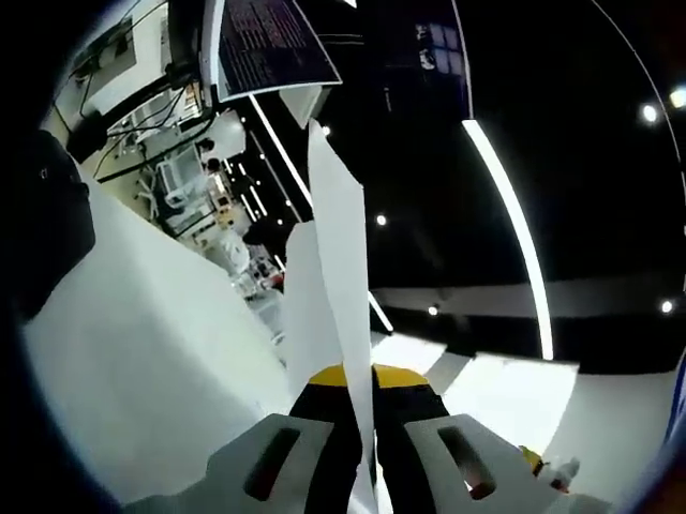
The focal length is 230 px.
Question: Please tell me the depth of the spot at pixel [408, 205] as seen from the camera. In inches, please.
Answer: Its depth is about 111.7 in.

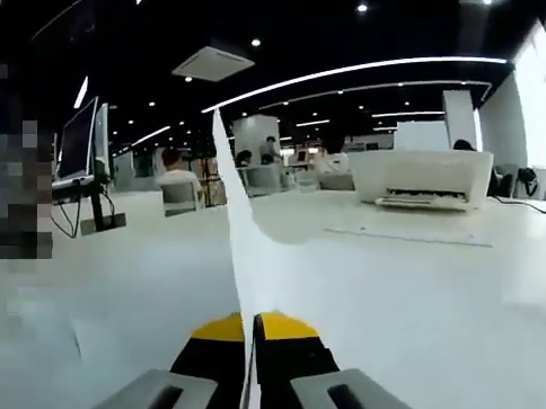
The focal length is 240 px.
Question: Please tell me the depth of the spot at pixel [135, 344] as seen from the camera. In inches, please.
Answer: Its depth is about 4.8 in.

